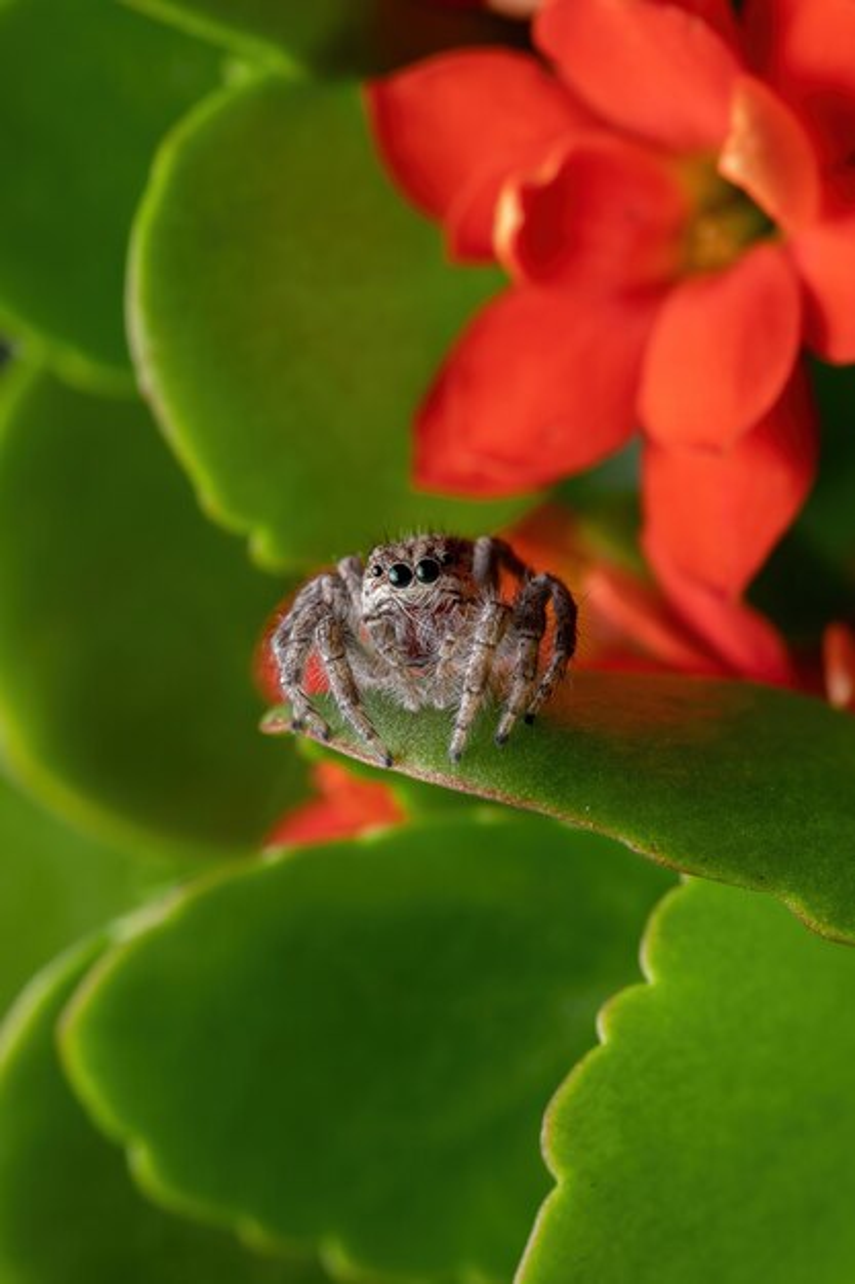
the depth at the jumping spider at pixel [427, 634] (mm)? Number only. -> 85
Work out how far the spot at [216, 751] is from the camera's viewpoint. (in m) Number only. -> 0.118
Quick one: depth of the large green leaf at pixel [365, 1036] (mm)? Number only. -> 100
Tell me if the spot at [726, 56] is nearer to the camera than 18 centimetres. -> Yes.
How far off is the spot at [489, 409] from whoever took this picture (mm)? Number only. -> 96
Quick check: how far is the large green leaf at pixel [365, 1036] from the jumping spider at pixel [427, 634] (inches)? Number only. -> 0.8
